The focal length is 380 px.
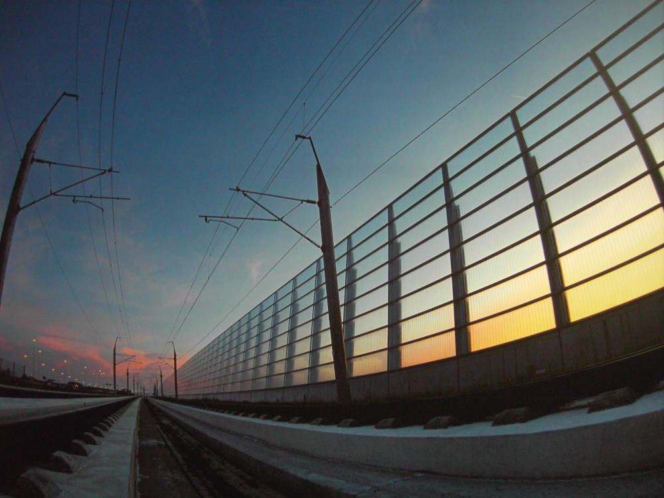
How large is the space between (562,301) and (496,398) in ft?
10.5

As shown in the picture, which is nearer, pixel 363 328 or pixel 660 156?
pixel 660 156

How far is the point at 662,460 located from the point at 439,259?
8631 mm

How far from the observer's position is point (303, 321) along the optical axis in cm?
2138

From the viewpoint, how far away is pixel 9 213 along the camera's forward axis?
11734mm

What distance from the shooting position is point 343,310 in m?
15.8

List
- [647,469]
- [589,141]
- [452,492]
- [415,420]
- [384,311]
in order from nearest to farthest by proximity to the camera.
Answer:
[647,469] → [452,492] → [415,420] → [589,141] → [384,311]

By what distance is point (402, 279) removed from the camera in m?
12.4

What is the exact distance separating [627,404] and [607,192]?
16.6 ft

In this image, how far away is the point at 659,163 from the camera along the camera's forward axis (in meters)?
6.05

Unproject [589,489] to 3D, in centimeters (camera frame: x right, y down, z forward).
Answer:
(159, 149, 237)

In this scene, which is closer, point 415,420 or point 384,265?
point 415,420

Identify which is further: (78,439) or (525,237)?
(525,237)

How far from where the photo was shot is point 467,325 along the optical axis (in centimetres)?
918

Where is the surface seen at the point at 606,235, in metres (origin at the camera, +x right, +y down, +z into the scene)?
(4.72, -0.23, 6.59)

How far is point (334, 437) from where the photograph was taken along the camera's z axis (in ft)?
17.4

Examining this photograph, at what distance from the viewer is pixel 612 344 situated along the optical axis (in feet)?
19.3

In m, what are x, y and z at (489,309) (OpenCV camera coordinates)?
(3.59, 1.39, 8.76)

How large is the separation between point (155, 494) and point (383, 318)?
904cm

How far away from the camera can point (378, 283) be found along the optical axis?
1379 centimetres

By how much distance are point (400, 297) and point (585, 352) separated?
6.24m

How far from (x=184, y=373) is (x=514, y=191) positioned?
271 feet

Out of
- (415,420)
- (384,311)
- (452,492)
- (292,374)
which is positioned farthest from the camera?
(292,374)
